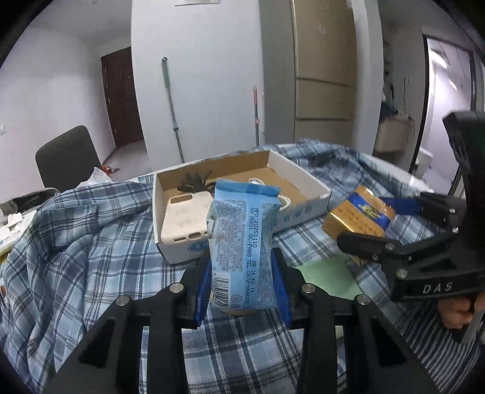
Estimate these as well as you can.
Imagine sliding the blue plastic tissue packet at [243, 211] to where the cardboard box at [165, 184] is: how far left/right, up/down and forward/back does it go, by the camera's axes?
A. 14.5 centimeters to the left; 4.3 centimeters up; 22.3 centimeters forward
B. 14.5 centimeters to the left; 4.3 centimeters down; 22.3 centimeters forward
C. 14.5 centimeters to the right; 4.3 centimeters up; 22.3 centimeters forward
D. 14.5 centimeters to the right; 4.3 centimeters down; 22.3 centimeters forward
A. 14.5 centimeters to the left; 4.3 centimeters up; 22.3 centimeters forward

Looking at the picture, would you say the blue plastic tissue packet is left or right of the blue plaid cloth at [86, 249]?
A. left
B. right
B. right

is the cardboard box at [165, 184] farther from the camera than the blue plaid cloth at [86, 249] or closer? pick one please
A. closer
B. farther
B. farther

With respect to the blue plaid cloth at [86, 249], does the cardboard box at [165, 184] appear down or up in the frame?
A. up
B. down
A. up

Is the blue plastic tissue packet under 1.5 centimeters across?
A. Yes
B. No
B. No

